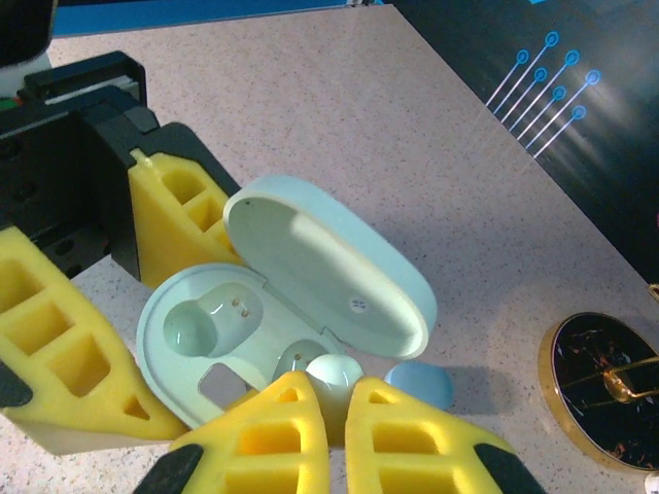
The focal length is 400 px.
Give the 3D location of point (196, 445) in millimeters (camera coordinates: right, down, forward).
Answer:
(-21, 31, 63)

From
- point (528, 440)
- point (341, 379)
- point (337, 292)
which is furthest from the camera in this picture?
point (528, 440)

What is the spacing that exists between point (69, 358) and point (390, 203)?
1.356 feet

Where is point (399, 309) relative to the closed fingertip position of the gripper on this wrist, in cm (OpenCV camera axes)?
(1.5, -2.1, 0.2)

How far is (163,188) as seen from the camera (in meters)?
0.112

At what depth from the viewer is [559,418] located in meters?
0.383

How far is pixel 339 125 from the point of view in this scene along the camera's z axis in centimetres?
51.6

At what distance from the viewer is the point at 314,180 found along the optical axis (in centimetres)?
46.1

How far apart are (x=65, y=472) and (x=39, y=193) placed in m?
0.257

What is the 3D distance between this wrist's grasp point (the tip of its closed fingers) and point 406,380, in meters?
0.271

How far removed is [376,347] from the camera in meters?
0.110

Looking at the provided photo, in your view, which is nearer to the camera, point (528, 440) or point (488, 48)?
point (528, 440)

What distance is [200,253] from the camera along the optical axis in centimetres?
11.6

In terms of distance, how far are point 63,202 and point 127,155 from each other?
3.1cm

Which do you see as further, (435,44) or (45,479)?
(435,44)

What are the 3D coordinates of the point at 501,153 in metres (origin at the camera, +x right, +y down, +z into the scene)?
(0.243, -0.138, 0.569)

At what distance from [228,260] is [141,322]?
1.17 inches

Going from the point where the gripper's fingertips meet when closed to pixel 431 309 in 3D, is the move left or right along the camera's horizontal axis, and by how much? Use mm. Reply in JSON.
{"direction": "right", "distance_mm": 21}

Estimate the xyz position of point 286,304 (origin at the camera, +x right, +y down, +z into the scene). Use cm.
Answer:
(-1.2, 1.4, 10.9)

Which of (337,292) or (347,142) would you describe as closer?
(337,292)

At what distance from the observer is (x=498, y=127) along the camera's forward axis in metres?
0.600

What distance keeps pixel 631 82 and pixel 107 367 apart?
583mm

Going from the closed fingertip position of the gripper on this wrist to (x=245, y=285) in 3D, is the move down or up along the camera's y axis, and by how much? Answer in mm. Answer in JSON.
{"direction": "up", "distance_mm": 25}

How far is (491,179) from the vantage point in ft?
1.765

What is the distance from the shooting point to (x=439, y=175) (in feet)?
1.693

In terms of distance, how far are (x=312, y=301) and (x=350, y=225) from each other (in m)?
0.034

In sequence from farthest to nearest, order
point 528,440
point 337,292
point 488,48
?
point 488,48
point 528,440
point 337,292
